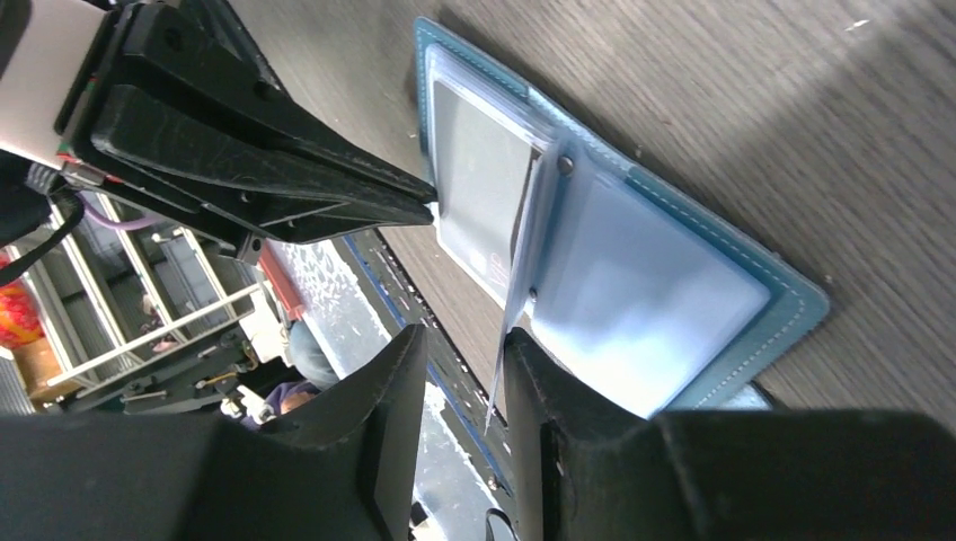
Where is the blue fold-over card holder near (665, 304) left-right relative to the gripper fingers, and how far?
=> right 0.059 m
